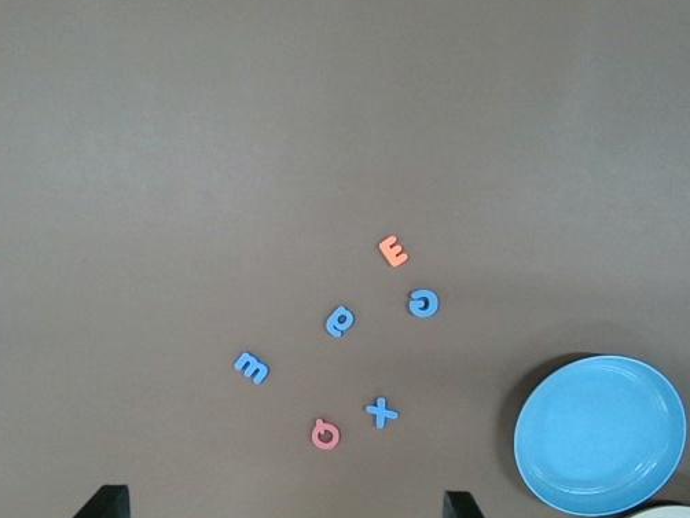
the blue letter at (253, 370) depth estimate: 0.629 m
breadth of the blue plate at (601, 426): 0.195 m
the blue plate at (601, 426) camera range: 0.630 m
